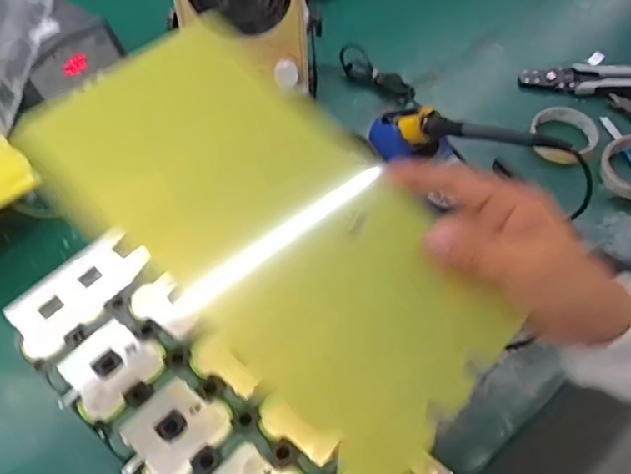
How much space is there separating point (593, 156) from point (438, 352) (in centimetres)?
45.0

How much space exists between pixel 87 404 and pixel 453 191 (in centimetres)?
28.1

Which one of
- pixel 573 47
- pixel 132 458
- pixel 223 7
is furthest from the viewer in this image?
pixel 573 47

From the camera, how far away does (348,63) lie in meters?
0.751

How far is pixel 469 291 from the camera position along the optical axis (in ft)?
1.020

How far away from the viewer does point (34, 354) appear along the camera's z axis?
1.363 ft

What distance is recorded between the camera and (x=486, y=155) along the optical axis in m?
0.681

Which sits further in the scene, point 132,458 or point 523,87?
point 523,87

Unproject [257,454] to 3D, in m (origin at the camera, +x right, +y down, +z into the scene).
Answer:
(-0.037, 0.140, 0.365)

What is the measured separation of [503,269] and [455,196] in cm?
4.9

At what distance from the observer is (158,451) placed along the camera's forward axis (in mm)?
371

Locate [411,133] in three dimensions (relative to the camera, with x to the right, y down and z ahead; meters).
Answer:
(0.106, -0.113, 0.612)

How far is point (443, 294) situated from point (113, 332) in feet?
0.811

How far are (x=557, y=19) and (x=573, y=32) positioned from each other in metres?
0.051

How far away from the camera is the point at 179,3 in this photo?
24.15 inches

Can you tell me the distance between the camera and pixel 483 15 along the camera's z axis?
117.4 cm

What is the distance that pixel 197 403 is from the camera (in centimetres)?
38.8

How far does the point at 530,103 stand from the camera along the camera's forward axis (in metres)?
0.742

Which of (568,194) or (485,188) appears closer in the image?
(485,188)

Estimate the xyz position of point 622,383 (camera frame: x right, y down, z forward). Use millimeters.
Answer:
(191, 91, 339)

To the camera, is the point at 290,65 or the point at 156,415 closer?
the point at 156,415

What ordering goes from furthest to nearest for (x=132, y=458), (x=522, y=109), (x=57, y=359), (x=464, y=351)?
1. (x=522, y=109)
2. (x=57, y=359)
3. (x=132, y=458)
4. (x=464, y=351)

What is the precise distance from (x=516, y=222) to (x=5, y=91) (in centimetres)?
54.8
